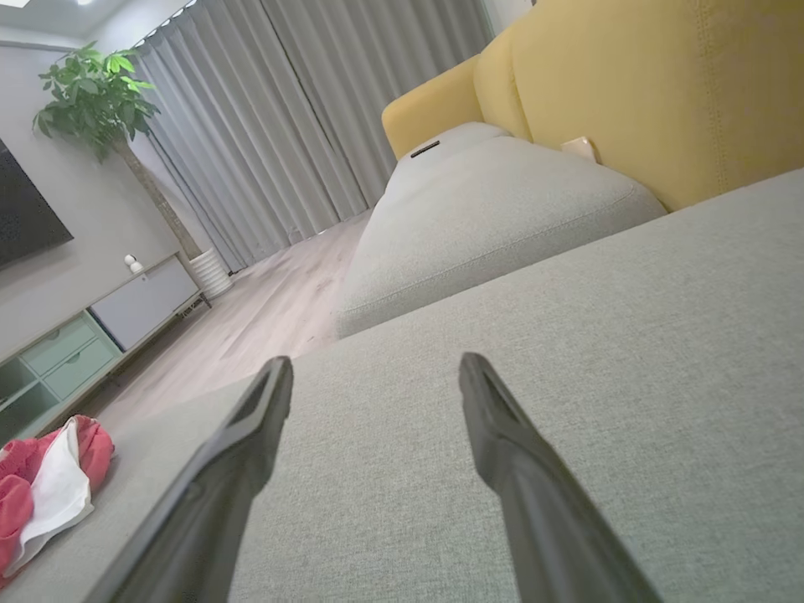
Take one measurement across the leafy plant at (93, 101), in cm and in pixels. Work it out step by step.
Real size ~ 77.9 cm
Opposite edges: (41, 132), (137, 77)
Apparent size = sqrt((137 - 41)**2 + (132 - 77)**2) = 111 px
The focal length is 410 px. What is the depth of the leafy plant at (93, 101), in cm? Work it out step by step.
Depth = focal length * real size / apparent size = 410 * 77.9 / 111 = 287.7 cm
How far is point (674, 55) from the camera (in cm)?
48.3
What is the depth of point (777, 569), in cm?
14.1
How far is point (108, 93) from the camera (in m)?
2.839
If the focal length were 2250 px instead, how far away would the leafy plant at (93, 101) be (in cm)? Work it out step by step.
Depth = focal length * real size / apparent size = 2250 * 77.9 / 111 = 1579.1 cm
